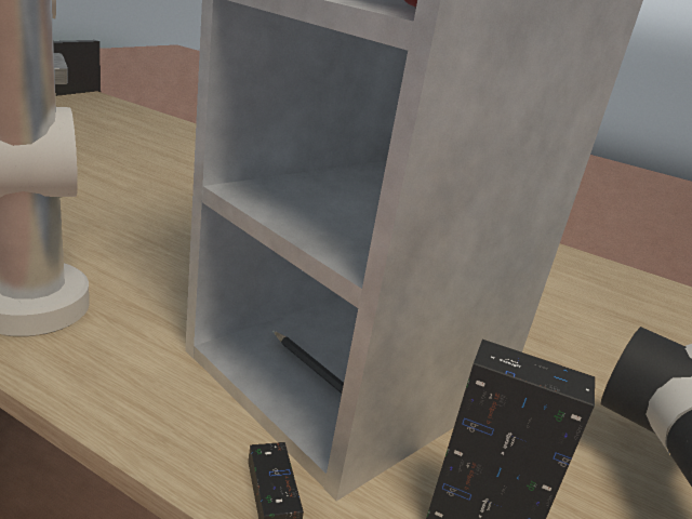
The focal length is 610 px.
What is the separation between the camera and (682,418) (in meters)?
0.527

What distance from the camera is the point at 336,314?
2.584 feet

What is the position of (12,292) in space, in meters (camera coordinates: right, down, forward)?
(-0.371, 0.037, 0.671)

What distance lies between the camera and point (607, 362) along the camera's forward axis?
819 millimetres

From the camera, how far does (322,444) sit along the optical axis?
0.574m

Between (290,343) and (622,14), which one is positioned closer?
(622,14)

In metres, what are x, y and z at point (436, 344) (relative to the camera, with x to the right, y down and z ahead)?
(0.080, 0.075, 0.542)

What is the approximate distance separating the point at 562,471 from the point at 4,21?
1.919 feet

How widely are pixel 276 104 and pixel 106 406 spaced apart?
34.4cm

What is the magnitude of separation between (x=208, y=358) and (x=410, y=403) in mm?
235

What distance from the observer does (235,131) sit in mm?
595

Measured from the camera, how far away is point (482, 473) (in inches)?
19.06

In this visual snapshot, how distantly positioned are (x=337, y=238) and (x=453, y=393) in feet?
0.675

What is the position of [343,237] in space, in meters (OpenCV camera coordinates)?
(-0.003, -0.019, 0.538)

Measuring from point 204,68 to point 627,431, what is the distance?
594 millimetres

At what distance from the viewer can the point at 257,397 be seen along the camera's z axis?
2.031 feet

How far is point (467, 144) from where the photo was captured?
442 millimetres

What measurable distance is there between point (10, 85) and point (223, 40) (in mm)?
203

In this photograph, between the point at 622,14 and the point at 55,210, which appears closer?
the point at 622,14

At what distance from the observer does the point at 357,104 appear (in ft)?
2.278
